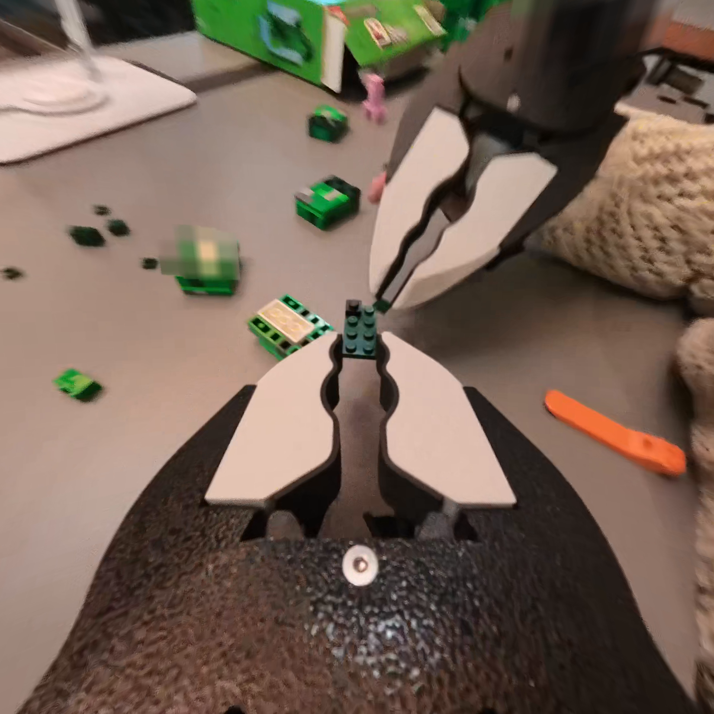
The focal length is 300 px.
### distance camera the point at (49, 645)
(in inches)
approximately 4.3 inches

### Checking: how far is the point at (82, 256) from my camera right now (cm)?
approximately 20.8 centimetres

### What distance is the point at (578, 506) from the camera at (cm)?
approximately 6.2 centimetres

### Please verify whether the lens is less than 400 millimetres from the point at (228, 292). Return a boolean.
true

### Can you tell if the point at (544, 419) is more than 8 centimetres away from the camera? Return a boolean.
true

